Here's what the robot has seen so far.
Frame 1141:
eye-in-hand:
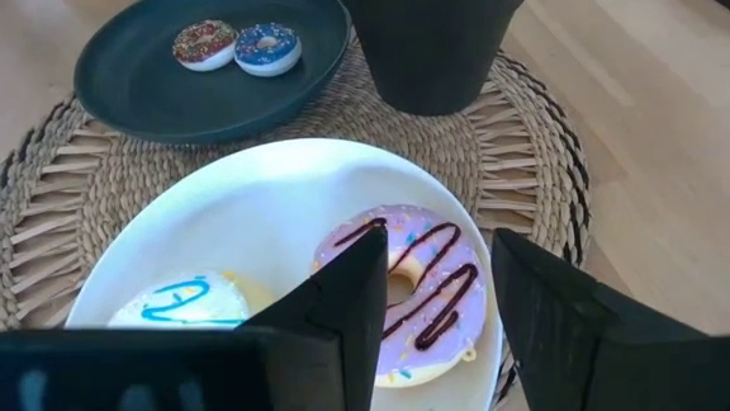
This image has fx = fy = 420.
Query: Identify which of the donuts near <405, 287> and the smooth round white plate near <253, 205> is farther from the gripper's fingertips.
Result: The smooth round white plate
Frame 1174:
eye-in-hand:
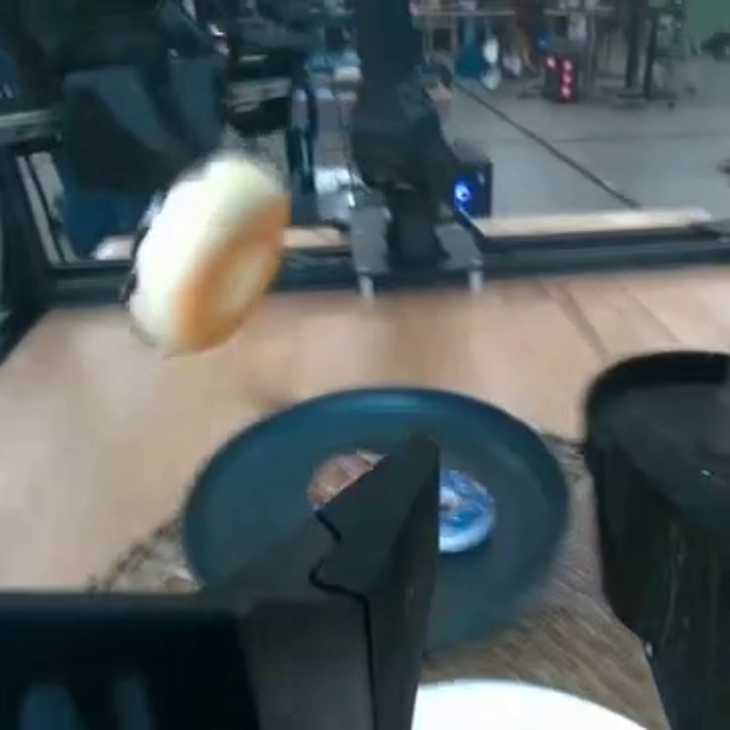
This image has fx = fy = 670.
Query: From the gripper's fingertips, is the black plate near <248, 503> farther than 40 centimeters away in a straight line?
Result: No
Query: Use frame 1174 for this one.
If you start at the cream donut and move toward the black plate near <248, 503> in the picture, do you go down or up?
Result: Down
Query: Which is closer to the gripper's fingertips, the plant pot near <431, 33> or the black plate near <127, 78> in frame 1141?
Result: The plant pot
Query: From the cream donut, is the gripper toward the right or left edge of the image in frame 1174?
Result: Right
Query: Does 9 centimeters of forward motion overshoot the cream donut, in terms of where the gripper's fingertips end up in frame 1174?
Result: No
